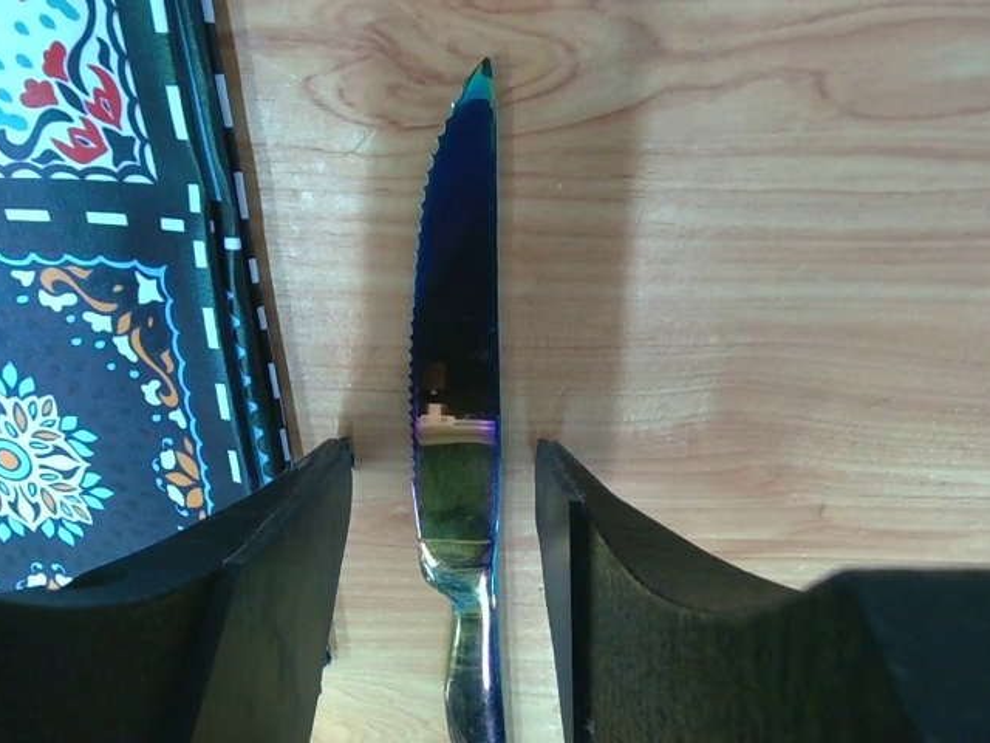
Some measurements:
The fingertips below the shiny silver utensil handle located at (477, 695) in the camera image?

no

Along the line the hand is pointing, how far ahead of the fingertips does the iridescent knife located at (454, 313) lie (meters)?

0.008 m

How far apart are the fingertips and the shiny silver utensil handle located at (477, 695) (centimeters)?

7.5 cm

